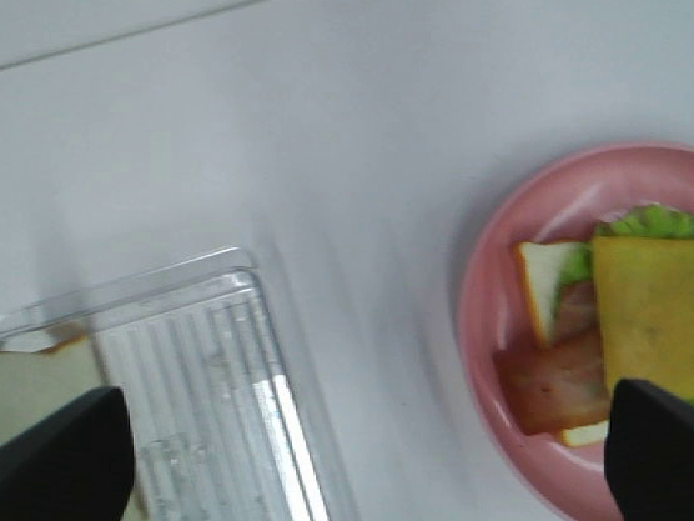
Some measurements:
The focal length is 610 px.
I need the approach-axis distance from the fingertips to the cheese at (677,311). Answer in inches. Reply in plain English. Close to 6.9 in.
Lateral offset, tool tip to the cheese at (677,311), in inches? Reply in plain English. 6.1 in right or so.
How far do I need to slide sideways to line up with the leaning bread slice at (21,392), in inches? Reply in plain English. Roughly 6.5 in left.
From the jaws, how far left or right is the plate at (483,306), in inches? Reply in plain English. Something like 2.6 in right.
